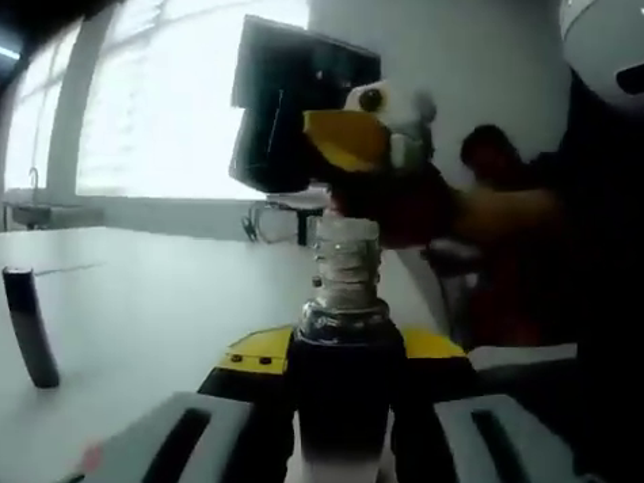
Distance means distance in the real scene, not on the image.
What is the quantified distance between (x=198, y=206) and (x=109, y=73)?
4.709ft

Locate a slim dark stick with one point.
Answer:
(29, 327)

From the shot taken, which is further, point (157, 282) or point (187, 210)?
point (187, 210)

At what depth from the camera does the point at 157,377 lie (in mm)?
178

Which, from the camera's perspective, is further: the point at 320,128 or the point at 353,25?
the point at 353,25

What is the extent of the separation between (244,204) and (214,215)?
0.178 metres

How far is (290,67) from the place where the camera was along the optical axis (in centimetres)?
89.7

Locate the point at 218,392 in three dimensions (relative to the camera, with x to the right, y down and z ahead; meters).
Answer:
(-0.029, 0.044, 0.071)

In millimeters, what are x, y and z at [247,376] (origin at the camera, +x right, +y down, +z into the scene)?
(-23, 42, 80)

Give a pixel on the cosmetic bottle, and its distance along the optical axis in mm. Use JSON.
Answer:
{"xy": [345, 368], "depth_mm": 86}

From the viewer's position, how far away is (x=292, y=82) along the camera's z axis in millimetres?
913

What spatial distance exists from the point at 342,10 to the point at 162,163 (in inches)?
51.46

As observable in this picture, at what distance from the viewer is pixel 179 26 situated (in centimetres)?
132.9

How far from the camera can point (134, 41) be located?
54.91 inches

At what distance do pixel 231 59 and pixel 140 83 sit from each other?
71.3cm

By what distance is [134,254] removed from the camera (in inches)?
23.38

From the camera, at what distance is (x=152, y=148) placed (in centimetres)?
141.3

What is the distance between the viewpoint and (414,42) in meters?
1.101

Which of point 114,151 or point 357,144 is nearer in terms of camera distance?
point 357,144

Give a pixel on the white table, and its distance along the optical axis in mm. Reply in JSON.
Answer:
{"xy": [145, 300], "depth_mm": 334}
